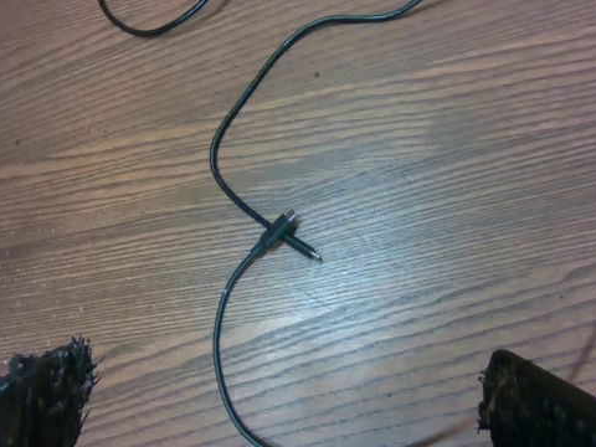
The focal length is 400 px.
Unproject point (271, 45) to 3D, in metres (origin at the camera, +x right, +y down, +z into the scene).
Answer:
(-0.022, -0.145, 0.326)

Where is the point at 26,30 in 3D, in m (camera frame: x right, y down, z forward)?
(-0.256, -0.182, 0.371)

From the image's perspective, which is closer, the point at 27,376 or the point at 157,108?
the point at 27,376

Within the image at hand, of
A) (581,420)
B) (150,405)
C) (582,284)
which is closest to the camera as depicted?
(581,420)

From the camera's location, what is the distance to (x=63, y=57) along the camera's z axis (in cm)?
35.5

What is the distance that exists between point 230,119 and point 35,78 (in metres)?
0.19

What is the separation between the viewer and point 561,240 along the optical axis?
0.847 feet

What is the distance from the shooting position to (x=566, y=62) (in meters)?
0.29

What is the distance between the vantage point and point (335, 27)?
32.1cm

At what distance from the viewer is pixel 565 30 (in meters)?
0.29

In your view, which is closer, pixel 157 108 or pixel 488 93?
pixel 488 93

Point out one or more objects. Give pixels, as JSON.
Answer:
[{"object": "cables", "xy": [275, 231]}]

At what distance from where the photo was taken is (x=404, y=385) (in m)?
0.25

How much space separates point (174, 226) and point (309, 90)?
5.77 inches

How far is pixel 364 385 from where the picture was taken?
10.02 inches

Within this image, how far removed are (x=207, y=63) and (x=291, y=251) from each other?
173 mm

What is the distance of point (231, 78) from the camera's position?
324 millimetres

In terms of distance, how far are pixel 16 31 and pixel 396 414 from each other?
0.46 metres
